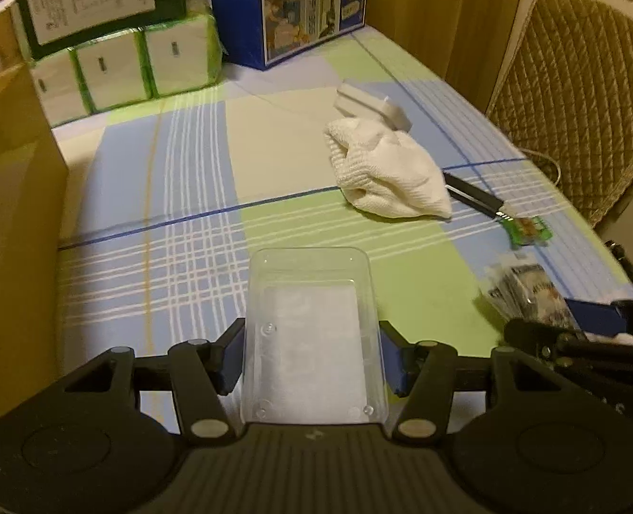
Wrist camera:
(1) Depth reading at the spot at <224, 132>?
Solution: 13.0 inches.
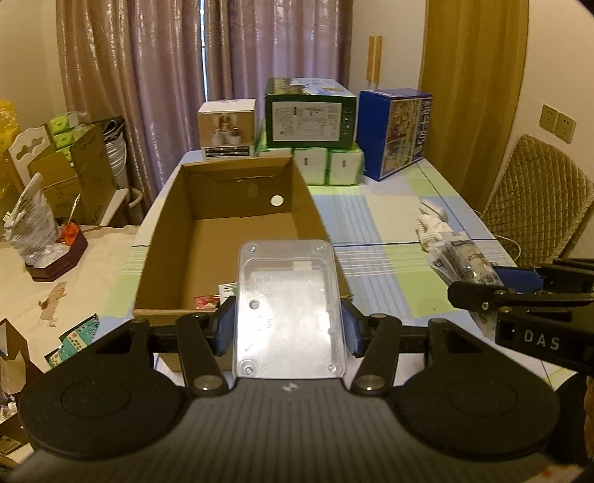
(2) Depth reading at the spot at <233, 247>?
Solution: 19.6 inches.
